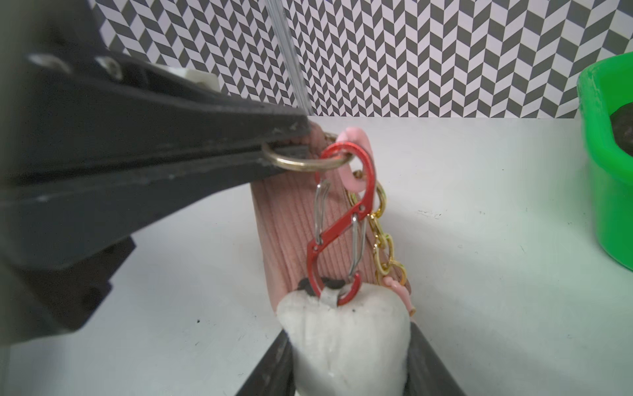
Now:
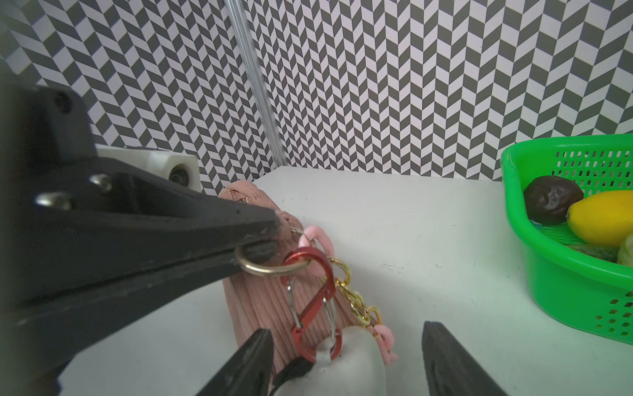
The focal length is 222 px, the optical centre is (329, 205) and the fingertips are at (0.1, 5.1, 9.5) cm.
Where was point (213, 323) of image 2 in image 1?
[249, 262]
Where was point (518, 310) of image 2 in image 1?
[579, 258]
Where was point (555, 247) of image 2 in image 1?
out of view
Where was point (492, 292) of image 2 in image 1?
[547, 239]
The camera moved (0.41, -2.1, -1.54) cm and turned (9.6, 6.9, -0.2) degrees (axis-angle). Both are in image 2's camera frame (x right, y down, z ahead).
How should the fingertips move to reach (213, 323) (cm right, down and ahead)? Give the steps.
Match in image 1: (249, 262)
Lens distortion: small, but non-square pixels can throw off triangulation
Depth by eye ≈ 26.9 cm
Right of the camera ≈ -14.3 cm
Down from the camera ≈ 13.3 cm
From the fingertips = (right, down, depth) - fingertips = (-14.3, 13.3, 26.9) - (0.1, 5.1, 9.5) = (-14.4, 8.2, 17.4) cm
Would closing now pinch that exact spot? no
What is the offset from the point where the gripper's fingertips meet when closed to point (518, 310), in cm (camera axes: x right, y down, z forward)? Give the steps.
Match in image 1: (579, 258)
Lens distortion: small, but non-square pixels can throw off triangulation
Depth by eye ≈ 22.1 cm
Right of the camera ≈ 18.8 cm
Down from the camera ≈ 9.7 cm
From the fingertips = (right, down, depth) - fingertips = (18.8, 9.7, 22.1) - (0.1, 5.1, 9.5) = (18.7, 4.6, 12.6) cm
Would closing now pinch that exact spot? no
